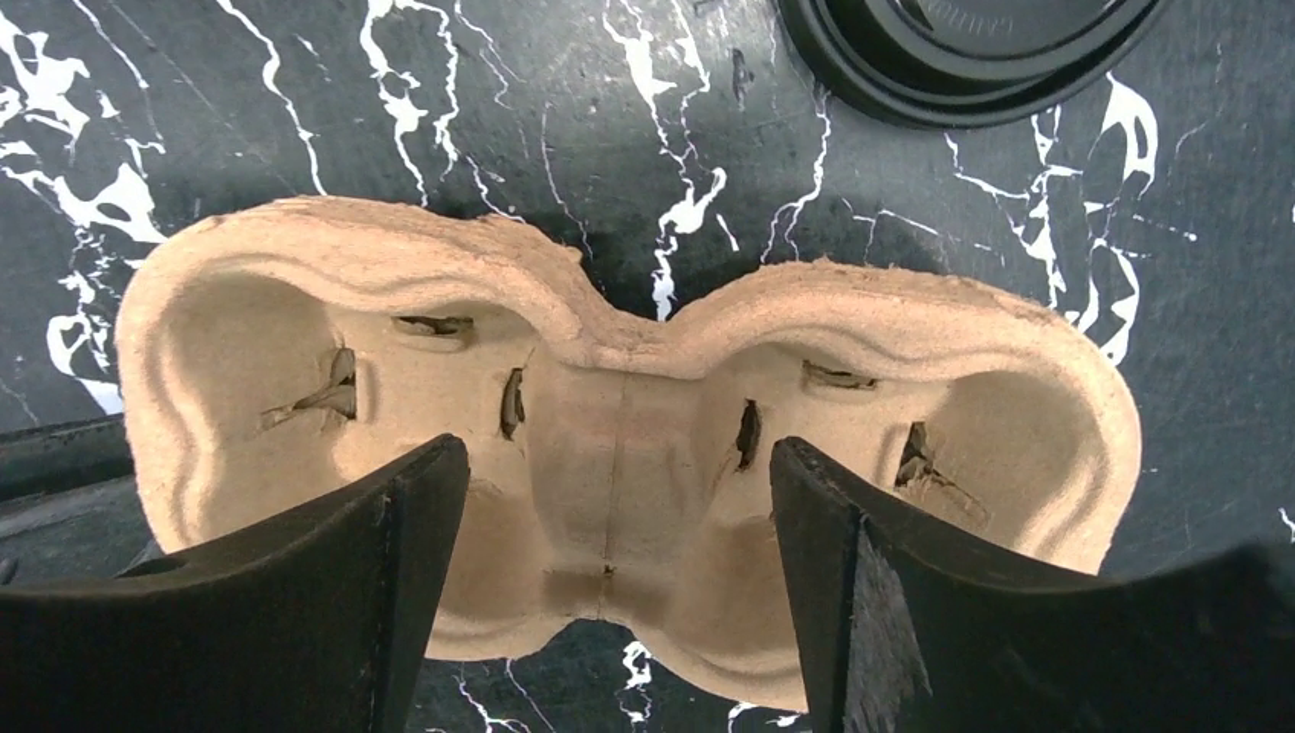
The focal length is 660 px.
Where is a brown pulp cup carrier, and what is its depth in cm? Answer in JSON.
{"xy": [348, 327], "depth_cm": 17.2}
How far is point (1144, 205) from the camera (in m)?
0.176
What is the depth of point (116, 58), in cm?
17.6
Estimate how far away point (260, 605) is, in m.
0.072
